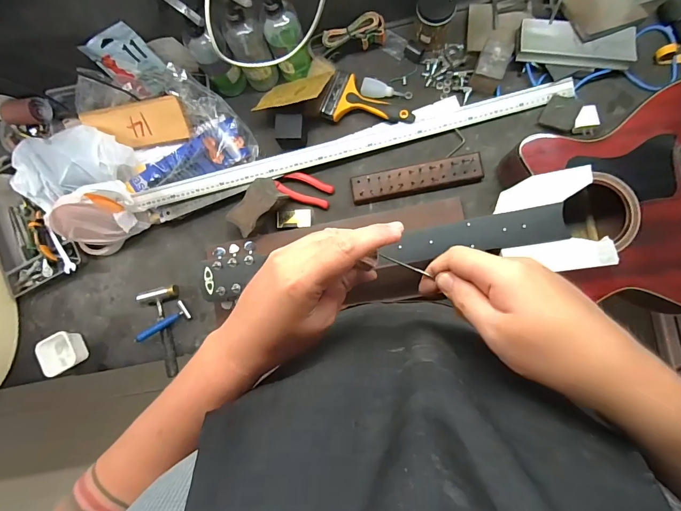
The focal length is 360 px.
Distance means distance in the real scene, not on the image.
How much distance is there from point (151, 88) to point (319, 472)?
0.776m

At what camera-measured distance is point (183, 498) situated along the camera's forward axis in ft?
0.678

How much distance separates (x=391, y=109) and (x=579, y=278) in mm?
454

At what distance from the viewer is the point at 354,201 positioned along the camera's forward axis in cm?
70.6

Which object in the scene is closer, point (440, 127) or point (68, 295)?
point (440, 127)

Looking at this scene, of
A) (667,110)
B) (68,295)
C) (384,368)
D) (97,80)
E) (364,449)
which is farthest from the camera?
(68,295)

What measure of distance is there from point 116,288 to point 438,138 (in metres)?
0.745

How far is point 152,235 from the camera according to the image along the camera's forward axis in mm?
761

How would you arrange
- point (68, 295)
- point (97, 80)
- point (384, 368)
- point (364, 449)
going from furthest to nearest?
point (68, 295)
point (97, 80)
point (384, 368)
point (364, 449)

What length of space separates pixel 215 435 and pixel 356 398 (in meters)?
0.102

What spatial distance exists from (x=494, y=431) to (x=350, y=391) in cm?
10.4

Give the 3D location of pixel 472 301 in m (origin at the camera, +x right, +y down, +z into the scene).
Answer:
(0.101, 0.035, 0.273)

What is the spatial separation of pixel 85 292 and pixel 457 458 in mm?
849

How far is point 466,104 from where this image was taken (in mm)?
700

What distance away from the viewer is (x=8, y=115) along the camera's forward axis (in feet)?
2.465

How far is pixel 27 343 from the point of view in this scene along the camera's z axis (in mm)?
780

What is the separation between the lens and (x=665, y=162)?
55.4 cm

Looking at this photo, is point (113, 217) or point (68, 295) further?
point (68, 295)

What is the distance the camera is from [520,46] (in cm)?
65.8

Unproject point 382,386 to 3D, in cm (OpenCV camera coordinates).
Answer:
(3.2, 9.9, 26.9)

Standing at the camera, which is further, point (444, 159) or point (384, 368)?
point (444, 159)

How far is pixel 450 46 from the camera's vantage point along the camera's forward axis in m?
0.715

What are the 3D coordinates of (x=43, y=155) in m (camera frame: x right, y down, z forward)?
(-0.569, -0.191, 0.683)
